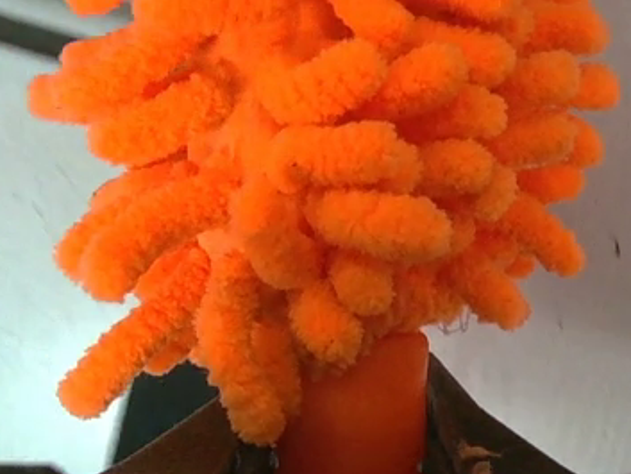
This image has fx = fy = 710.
[request] Estimate depth: the surface at (363, 240). I need it in centimetres. No need to be exact. Answer in a sentence.
[reply] The camera depth at the surface at (363, 240) is 9 cm.
[request] Compute the depth of the surface at (126, 140) in camera coordinates. I need it in centimetres. No need to be exact. Answer in a sentence.
[reply] The depth of the surface at (126, 140) is 10 cm.
[request] Which is closer to where the photo was taken from, the surface at (177, 469) or the surface at (528, 170)? Answer in a sentence.
[reply] Looking at the surface at (177, 469) and the surface at (528, 170), what sits nearer the lens is the surface at (177, 469).
[request] Kindly provide the distance between the surface at (528, 170) and the surface at (143, 337). I need it in centimetres. No need to be exact. Answer in a sentence.
[reply] The surface at (143, 337) lies at a distance from the surface at (528, 170) of about 6 cm.
[request] Compute the depth of the surface at (143, 337) in camera coordinates. I need it in centimetres. No need to be exact. Answer in a sentence.
[reply] Looking through the camera, the surface at (143, 337) is about 10 cm away.
